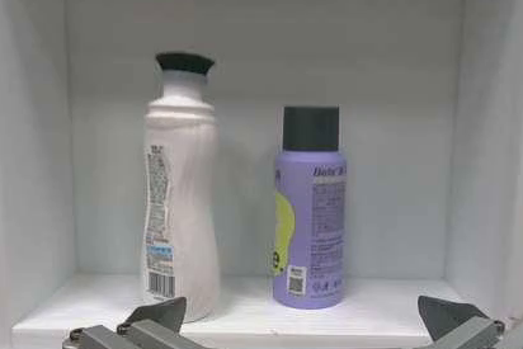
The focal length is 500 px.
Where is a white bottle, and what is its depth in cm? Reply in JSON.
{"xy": [180, 212], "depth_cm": 26.9}
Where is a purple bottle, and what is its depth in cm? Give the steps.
Location: (309, 207)
Edge pixels: (307, 309), (310, 107)
Span in pixels = √((310 − 307)² + (309 − 107)²) = 202 px
True span ≈ 12.0 cm
Distance from the camera = focal length × true span ÷ span in pixels = 500 × 12.0 ÷ 202 = 29.7 cm
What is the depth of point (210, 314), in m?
0.286
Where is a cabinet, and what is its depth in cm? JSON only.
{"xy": [251, 317], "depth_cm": 28.9}
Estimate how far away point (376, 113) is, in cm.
34.2
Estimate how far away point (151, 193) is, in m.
0.272
